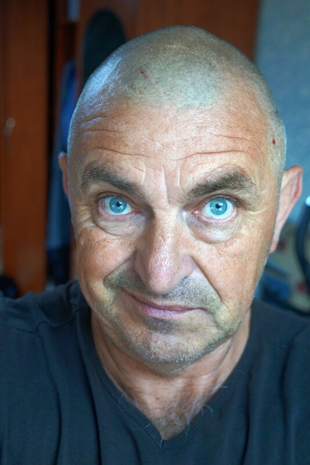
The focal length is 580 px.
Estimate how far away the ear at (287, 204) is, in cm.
46.9
